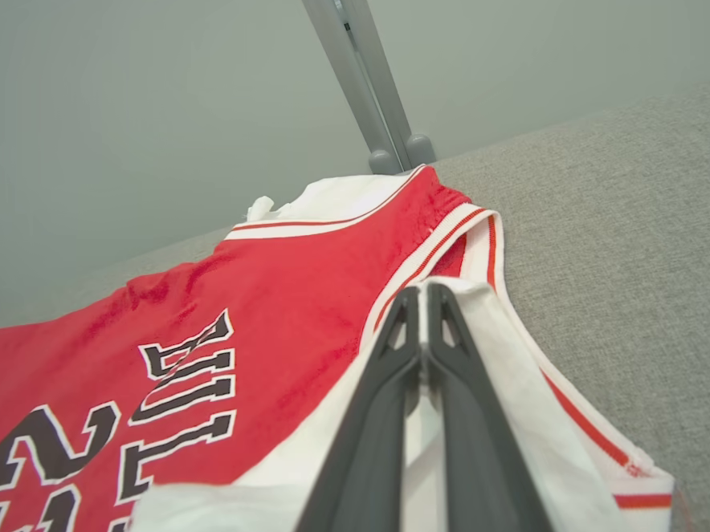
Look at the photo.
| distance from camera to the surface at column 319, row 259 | 237mm |
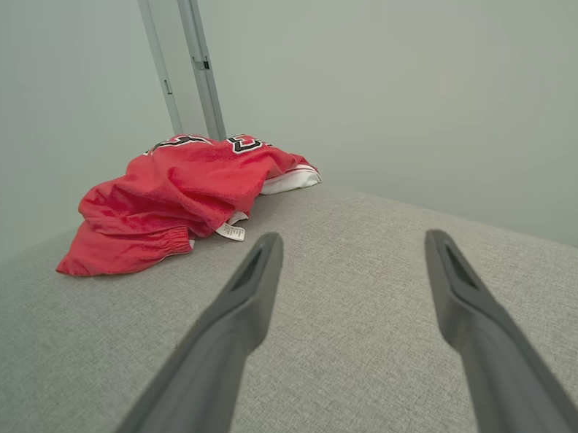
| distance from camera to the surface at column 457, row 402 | 192mm |
